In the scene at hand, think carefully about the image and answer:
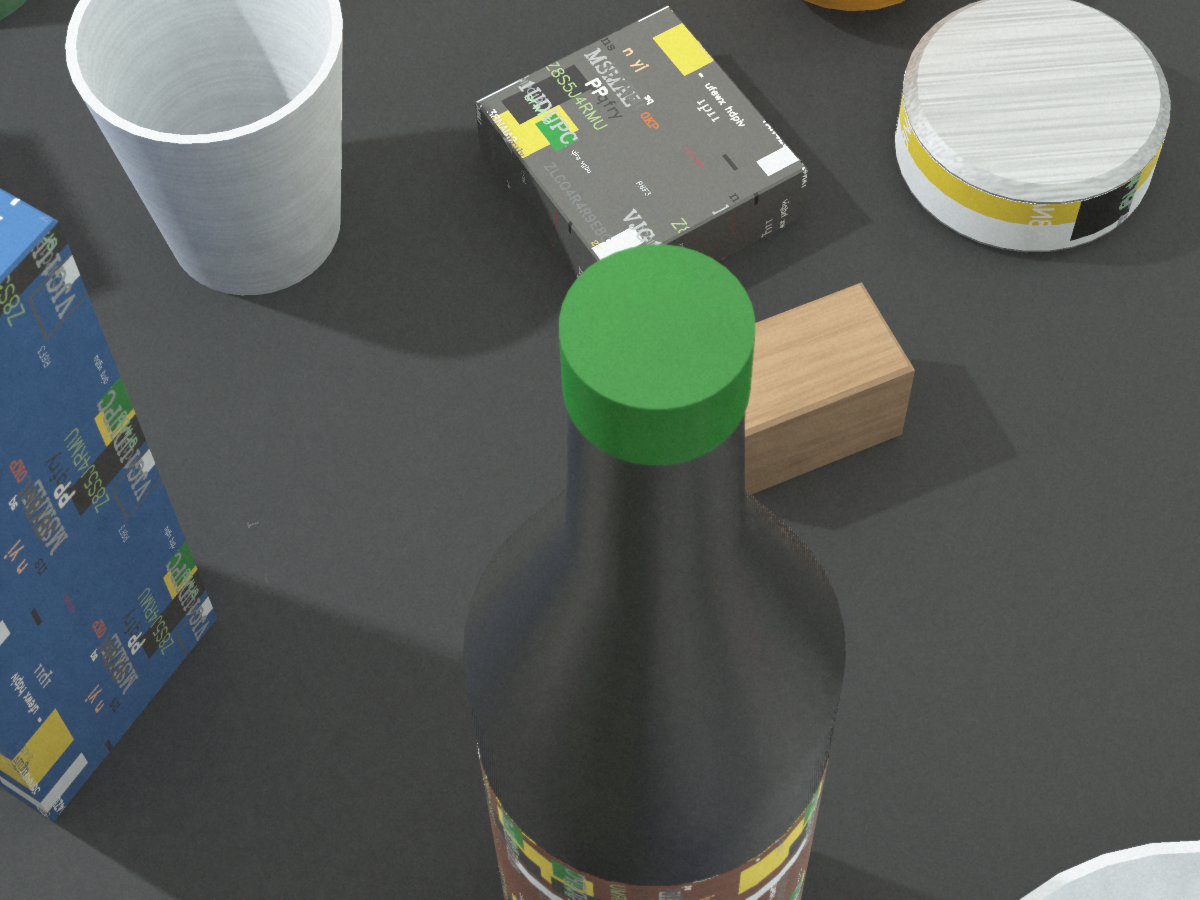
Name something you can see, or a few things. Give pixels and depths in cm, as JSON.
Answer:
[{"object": "can", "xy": [1031, 123], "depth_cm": 68.2}, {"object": "bottle", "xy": [654, 620], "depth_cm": 37.9}]

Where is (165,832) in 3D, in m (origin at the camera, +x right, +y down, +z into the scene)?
(-0.122, 0.107, 0.606)

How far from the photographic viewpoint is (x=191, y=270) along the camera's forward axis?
0.693 m

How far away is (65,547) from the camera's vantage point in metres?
0.538

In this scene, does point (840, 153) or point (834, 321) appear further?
point (840, 153)

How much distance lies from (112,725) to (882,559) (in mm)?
229

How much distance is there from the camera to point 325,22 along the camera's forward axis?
64.5 centimetres

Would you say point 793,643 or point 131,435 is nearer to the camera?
point 793,643

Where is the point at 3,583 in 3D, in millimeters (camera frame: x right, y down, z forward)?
(-144, 32, 520)

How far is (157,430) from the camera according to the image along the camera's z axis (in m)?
0.672

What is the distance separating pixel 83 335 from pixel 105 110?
0.139m

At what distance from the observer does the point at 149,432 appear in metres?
0.672

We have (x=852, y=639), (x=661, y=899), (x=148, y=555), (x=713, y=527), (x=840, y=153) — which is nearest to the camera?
(x=713, y=527)

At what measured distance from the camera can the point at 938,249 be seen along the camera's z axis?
2.299ft

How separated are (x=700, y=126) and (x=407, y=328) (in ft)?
0.374

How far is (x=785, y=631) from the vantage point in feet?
1.311

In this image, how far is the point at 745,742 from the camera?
1.321 ft

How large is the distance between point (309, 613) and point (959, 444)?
20.4cm
